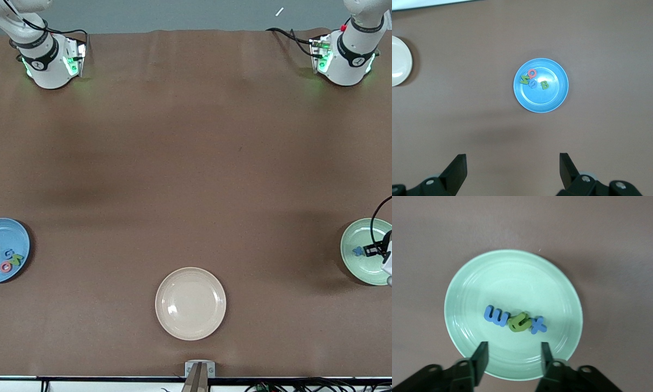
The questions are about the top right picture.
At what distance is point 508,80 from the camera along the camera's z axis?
1.977ft

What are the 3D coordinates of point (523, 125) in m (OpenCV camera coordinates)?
(0.000, 0.101, 0.605)

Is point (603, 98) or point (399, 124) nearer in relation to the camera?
point (603, 98)

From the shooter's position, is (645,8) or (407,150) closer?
(645,8)

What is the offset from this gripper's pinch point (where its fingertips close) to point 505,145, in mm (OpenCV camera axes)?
(-60, 123, 451)

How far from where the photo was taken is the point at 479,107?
61.6cm

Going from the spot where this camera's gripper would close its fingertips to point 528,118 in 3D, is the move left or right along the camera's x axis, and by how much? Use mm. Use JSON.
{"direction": "right", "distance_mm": 30}

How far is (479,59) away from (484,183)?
49.4 cm

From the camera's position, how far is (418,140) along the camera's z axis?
64.4 centimetres

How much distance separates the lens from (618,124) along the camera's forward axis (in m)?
0.577

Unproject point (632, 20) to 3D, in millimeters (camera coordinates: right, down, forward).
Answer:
(387, -277, 555)

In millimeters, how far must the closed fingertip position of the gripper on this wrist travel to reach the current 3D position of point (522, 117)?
441

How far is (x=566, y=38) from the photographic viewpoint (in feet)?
1.894

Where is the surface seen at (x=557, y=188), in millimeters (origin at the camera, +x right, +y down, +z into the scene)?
(131, 348, 607)

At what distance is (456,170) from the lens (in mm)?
125

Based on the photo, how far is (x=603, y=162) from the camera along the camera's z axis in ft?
1.926

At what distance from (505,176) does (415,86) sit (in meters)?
0.515

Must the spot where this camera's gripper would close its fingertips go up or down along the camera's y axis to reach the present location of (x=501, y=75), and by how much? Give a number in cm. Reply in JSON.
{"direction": "up", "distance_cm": 14.7}

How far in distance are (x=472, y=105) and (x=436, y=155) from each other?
259 millimetres

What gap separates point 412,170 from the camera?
2.146 feet

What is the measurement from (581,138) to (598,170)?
138 millimetres

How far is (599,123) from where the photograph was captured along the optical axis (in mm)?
582

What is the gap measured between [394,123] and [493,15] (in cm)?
59.9

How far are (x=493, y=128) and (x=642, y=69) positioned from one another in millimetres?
591

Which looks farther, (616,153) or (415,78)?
(415,78)
